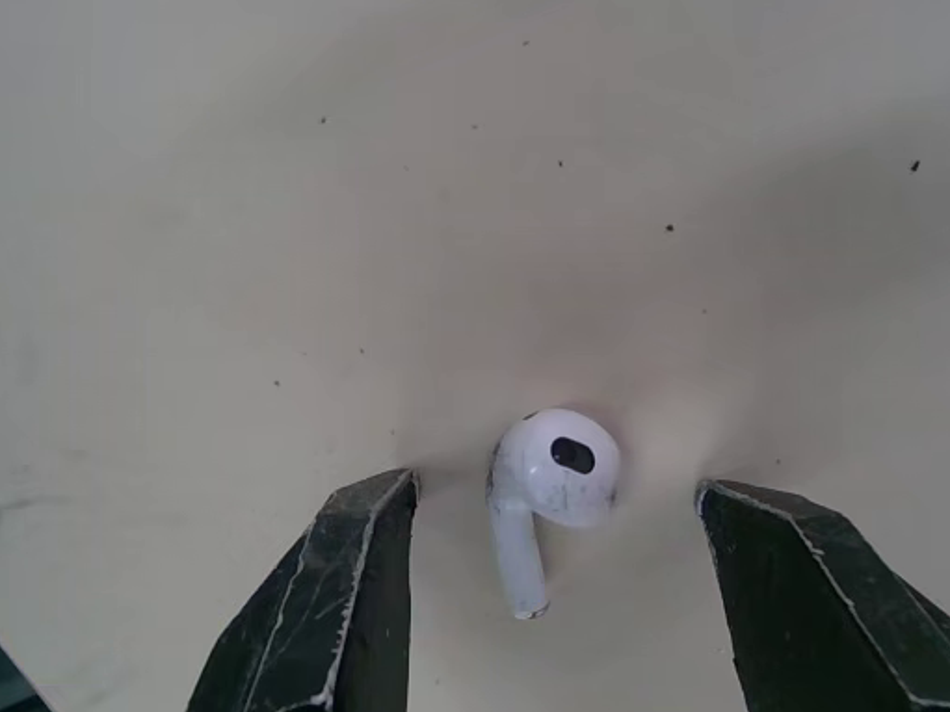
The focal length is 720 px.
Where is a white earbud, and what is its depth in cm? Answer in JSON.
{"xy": [553, 465], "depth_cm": 9.3}
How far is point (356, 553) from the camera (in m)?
0.07
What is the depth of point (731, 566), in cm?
8.9
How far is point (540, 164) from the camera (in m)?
0.10
